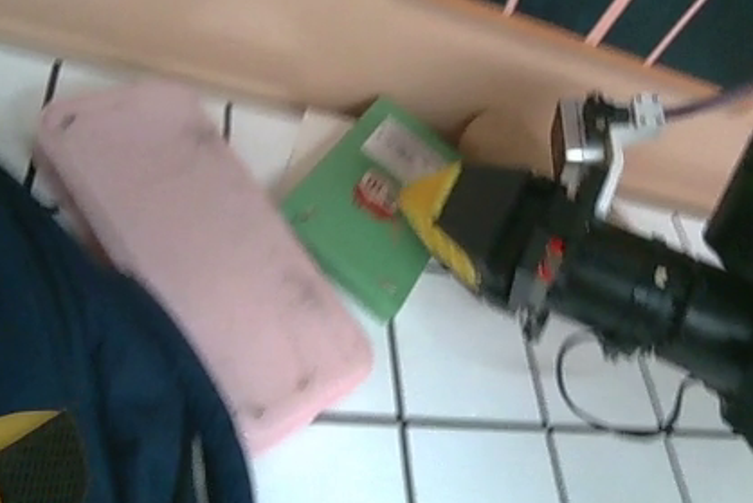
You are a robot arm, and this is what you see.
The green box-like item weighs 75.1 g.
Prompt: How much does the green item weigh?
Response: 75.1 g

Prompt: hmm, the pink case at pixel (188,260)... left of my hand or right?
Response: Left

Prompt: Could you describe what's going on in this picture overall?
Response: A black robotic arm with a coloured tip reaches over a green, box-like item with a red and a white label, next to a large pink object with rounded corners. They are on a white tiled floor beside a tan edge, and some dark blue material fills the lower left. The picture is a bit blurry.

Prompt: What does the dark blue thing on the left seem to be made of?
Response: It seems to be made of fabric.

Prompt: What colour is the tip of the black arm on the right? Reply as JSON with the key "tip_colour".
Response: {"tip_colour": "yellow"}

